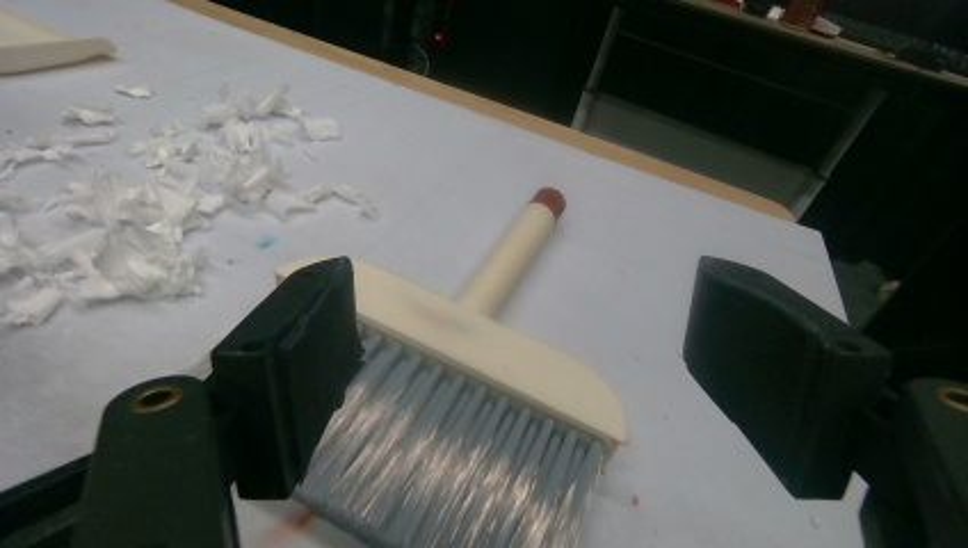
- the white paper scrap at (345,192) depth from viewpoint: 0.313 meters
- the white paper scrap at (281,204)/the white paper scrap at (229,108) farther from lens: The white paper scrap at (229,108)
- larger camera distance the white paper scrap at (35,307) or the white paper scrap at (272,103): The white paper scrap at (272,103)
